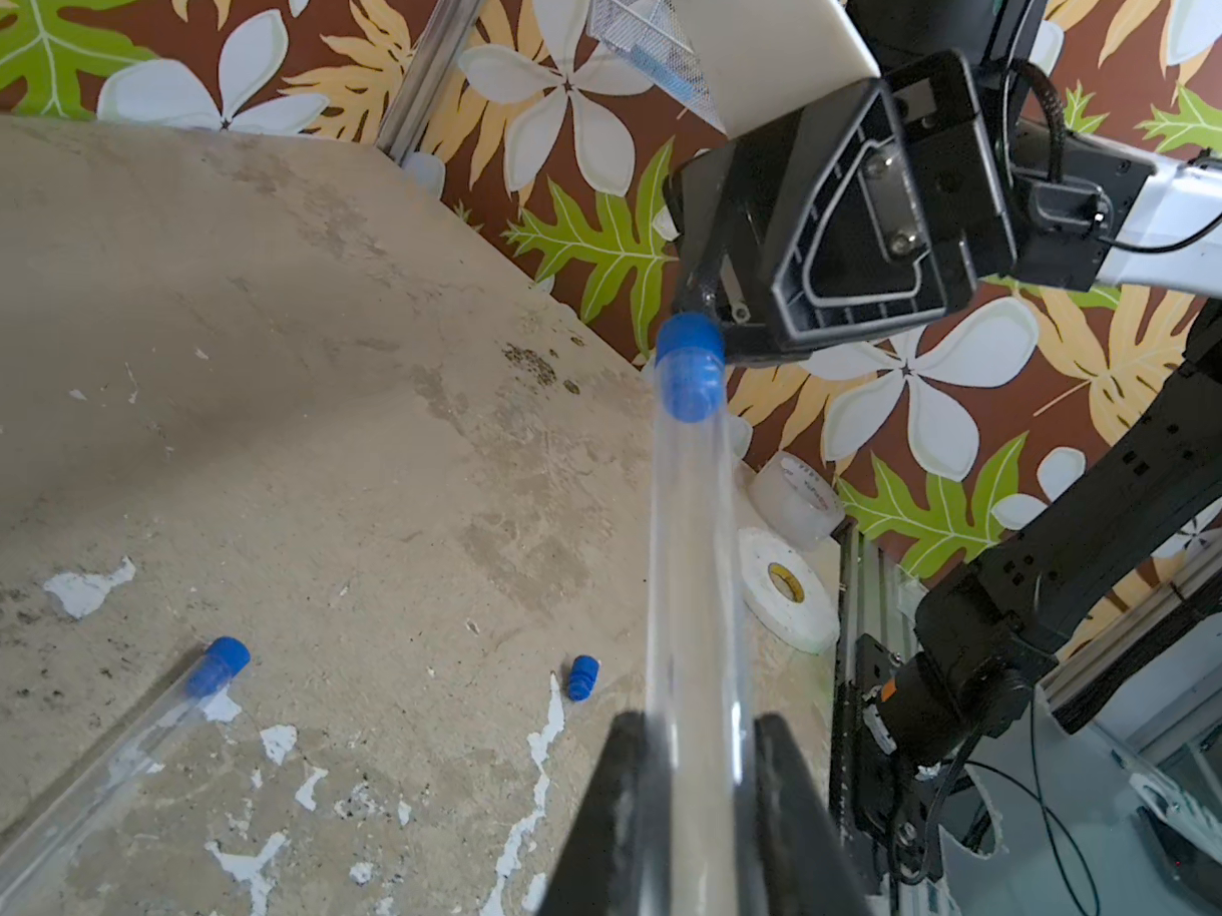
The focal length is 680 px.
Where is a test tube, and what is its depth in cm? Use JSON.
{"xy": [697, 796], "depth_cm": 7.6}
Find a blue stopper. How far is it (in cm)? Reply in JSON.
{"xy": [691, 353], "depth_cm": 14.2}
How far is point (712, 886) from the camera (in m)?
0.064
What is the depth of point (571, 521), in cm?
50.4
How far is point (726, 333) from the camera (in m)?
0.169
